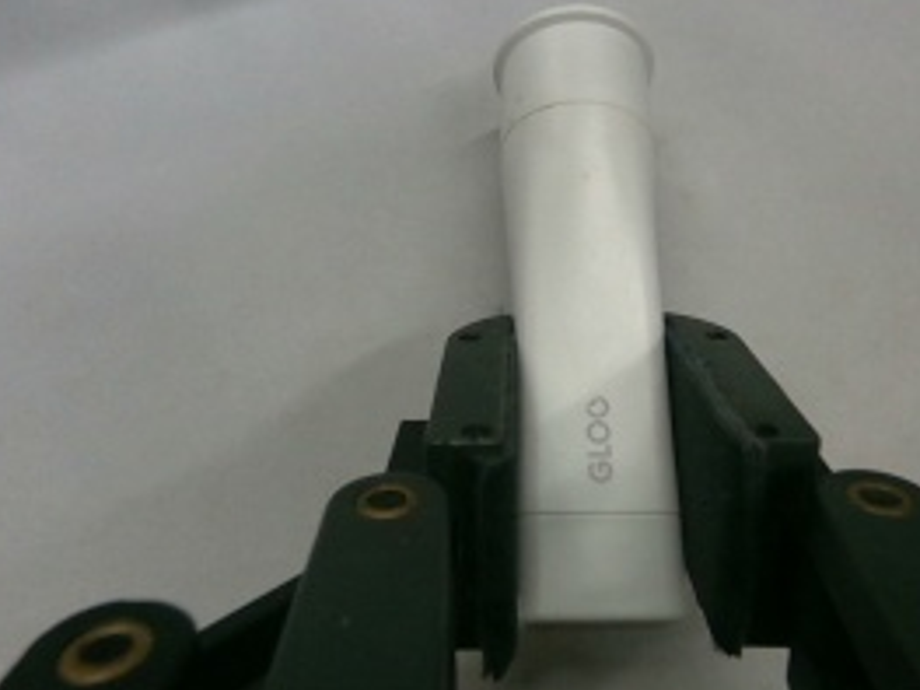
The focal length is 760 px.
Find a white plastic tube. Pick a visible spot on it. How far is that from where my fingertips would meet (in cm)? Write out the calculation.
Where the fingertips would meet: pixel (588, 376), depth ≈ 11.4 cm
White plastic tube: pixel (571, 68), depth ≈ 9.7 cm
Ahead = object depth - fingertip depth = 9.7 - 11.4 = -1.7 cm
Right of the fingertips ≈ -0.3 cm
Down from the fingertips ≈ -4.0 cm
Total distance = sqrt(ahead^2 + right^2 + down^2) = sqrt((-1.7)^2 + (-0.3)^2 + (-4.0)^2) = 4.4 cm
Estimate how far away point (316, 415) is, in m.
0.109
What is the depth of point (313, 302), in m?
0.117
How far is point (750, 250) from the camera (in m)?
0.133
